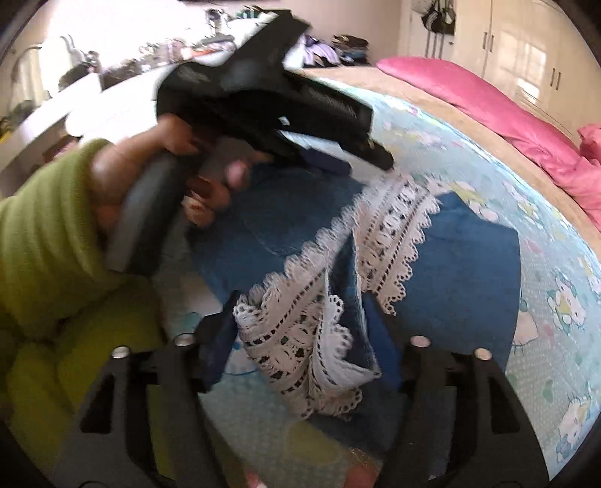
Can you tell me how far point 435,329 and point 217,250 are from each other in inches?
6.66

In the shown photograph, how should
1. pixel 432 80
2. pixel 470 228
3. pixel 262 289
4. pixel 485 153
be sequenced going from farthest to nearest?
pixel 432 80 > pixel 485 153 > pixel 470 228 > pixel 262 289

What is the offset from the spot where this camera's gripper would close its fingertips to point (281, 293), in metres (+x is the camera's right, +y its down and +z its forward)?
(-0.012, -0.005, 0.004)

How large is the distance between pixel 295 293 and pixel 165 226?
8.8cm

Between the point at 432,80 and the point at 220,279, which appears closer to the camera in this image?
the point at 220,279

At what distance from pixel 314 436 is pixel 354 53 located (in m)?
2.577

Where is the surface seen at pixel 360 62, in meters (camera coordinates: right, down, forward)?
(0.609, -1.784, 1.771)

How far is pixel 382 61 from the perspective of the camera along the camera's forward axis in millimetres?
1007

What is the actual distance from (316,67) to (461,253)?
72.50 inches

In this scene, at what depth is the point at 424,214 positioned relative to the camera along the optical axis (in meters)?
0.179

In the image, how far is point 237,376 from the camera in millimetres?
126

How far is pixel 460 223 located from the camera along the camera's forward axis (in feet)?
0.586

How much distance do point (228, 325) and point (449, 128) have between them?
579 millimetres

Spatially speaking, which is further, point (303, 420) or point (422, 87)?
point (422, 87)

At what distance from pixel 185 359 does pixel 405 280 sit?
0.142 meters

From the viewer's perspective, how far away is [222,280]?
0.514 ft

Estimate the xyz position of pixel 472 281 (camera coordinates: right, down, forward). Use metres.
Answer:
(0.139, 0.033, 0.146)

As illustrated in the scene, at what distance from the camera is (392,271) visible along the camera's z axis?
0.153m

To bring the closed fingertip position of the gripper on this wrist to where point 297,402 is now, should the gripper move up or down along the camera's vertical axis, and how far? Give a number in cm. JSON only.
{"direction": "down", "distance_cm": 5.1}

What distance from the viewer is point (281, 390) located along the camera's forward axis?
0.103 m

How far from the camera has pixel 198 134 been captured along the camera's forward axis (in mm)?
120

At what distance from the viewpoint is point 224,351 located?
0.083 metres

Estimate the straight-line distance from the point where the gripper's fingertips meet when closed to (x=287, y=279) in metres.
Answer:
0.021

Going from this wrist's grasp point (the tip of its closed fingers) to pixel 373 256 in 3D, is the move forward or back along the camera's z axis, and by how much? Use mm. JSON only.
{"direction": "forward", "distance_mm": 29}

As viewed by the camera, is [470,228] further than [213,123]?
Yes

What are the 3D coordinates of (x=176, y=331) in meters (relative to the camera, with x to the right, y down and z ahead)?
(-0.097, 0.072, 0.153)

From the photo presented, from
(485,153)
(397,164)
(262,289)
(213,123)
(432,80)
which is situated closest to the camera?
(213,123)
